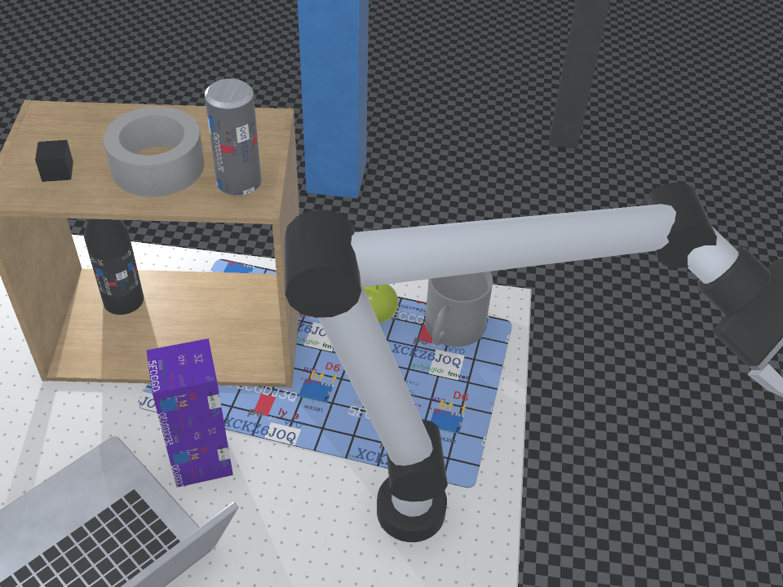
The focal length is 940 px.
[request] Please check if the roll of tape @ (150, 134)'s width goes beyond 19 cm. Yes or no?
[reply] no
[request] Compared to 10 cm, is the can @ (233, 136) wider? Yes or no?
[reply] no
[request] Which is the more distant of the cube @ (54, 161) and the mug @ (457, 315)?
[reply] mug
